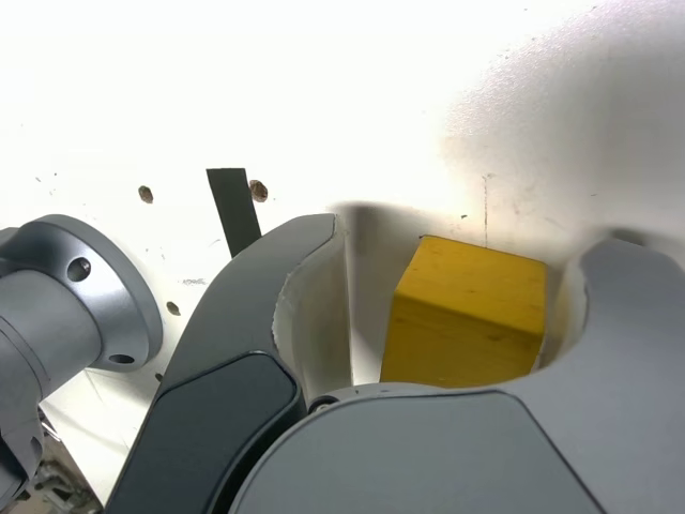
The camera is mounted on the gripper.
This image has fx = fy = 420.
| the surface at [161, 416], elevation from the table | 10.5 cm |
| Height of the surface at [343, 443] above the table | 10.1 cm |
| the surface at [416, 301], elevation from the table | 3.9 cm |
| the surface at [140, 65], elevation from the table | 0.0 cm |
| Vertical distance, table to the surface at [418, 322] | 4.0 cm |
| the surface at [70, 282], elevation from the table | 2.2 cm |
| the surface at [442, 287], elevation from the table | 3.0 cm |
